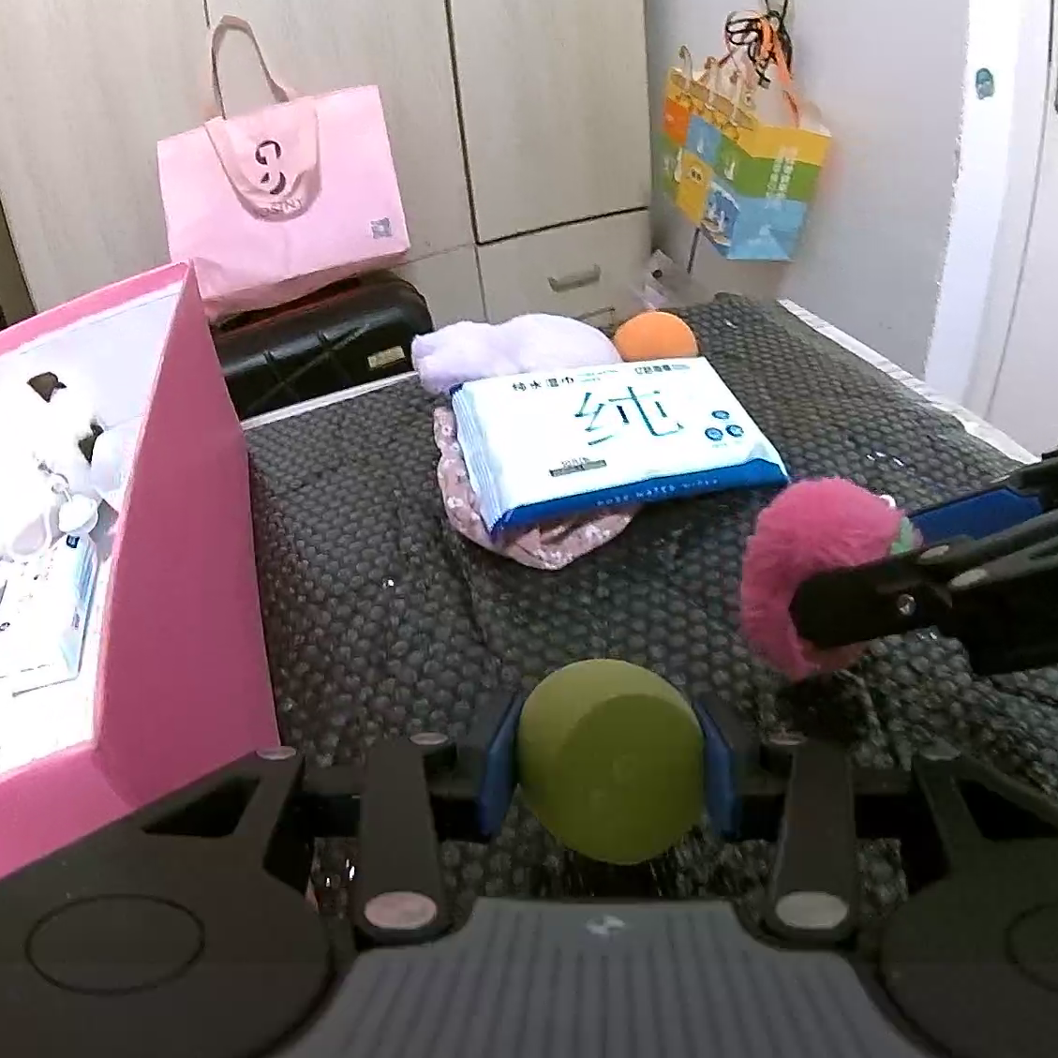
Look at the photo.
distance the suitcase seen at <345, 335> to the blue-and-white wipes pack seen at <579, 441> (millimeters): 667
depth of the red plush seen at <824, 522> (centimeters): 17.1
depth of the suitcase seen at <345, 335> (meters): 0.813
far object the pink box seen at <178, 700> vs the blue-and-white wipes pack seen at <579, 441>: blue-and-white wipes pack
